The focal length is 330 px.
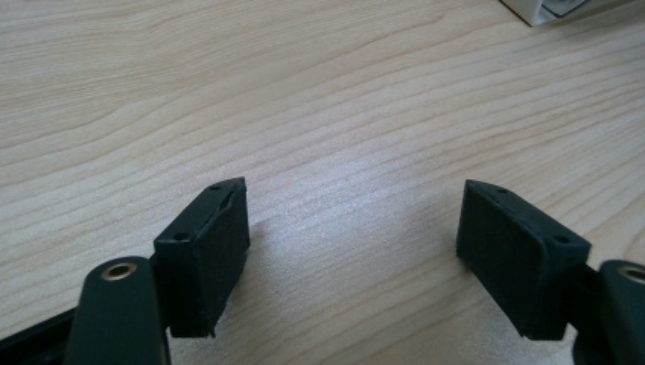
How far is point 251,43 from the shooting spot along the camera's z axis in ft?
0.505

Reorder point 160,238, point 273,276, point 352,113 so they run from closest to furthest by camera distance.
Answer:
1. point 160,238
2. point 273,276
3. point 352,113

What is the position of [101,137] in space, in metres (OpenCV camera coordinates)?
(-0.085, -0.017, 0.126)

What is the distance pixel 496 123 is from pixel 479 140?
0.040 ft

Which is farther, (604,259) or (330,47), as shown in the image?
(330,47)

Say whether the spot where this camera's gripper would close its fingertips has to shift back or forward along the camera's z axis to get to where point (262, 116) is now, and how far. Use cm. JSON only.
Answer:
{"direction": "forward", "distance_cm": 1.9}

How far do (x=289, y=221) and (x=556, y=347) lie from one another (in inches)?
3.21

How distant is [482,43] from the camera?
156mm

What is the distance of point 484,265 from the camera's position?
0.255ft

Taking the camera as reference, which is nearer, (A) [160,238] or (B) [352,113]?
(A) [160,238]

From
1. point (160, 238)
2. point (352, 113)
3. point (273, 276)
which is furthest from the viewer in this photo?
point (352, 113)

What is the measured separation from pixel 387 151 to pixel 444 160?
2.2 centimetres

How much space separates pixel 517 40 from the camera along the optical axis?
157 millimetres

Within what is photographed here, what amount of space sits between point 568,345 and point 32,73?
0.711ft

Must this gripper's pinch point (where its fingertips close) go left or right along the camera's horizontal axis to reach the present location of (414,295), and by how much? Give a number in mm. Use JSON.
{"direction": "right", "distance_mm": 18}

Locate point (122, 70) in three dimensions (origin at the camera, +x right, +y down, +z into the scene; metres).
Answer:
(-0.088, -0.049, 0.144)

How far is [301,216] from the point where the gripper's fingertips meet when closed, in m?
0.017

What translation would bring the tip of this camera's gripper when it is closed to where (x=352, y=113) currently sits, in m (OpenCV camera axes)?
(0.002, -0.036, 0.020)

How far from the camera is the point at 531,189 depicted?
4.61 inches

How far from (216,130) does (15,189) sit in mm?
72

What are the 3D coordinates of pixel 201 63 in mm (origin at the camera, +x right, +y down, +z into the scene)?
(-54, -53, 147)

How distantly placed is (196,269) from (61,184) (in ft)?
0.279

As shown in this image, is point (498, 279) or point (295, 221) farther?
point (295, 221)

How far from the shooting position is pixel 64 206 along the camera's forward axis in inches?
4.42

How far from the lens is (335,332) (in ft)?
0.308

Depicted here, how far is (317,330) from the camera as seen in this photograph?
3.70 inches

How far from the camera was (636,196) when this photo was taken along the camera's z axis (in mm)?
115
